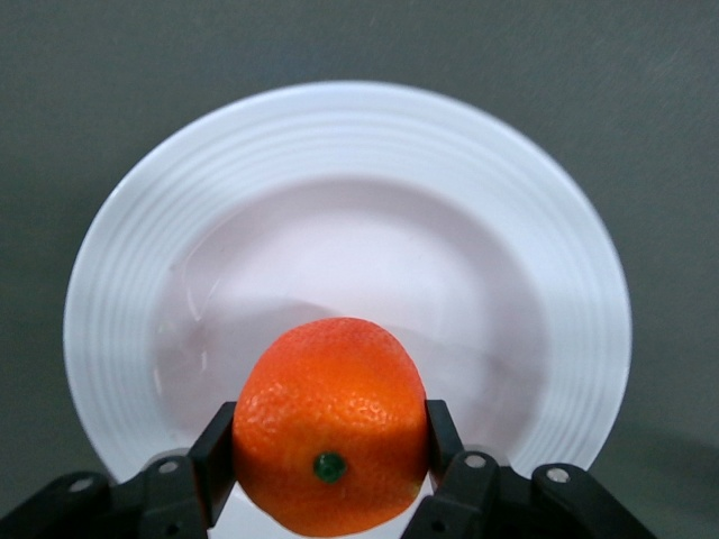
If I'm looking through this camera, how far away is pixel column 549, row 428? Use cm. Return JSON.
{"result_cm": 18.6}

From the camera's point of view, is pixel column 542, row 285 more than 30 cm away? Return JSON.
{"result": false}

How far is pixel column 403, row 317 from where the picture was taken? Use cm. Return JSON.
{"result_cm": 19.6}

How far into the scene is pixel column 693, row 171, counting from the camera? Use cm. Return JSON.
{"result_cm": 17.9}

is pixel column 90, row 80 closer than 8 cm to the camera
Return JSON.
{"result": false}

